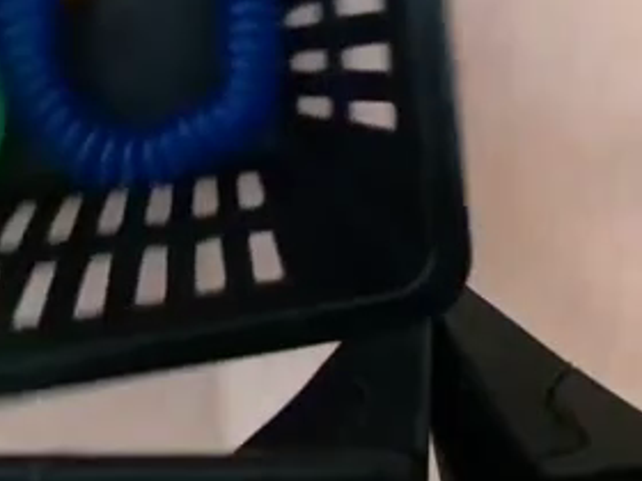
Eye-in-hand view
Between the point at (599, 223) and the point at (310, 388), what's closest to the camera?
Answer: The point at (310, 388)
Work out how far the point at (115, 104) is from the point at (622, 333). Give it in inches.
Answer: 4.2 inches
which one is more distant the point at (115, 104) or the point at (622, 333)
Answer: The point at (622, 333)
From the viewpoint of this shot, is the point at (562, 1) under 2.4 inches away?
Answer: No
